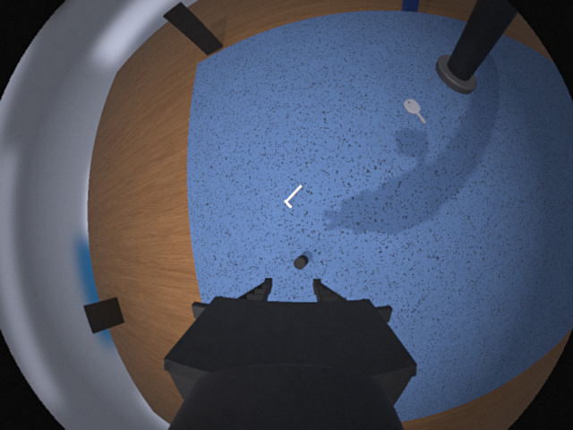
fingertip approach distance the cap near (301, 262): 10.0 cm
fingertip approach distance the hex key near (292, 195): 13.0 cm
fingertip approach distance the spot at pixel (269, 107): 15.9 cm
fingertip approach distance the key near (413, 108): 8.7 cm
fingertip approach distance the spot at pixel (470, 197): 5.5 cm
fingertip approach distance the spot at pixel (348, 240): 10.7 cm
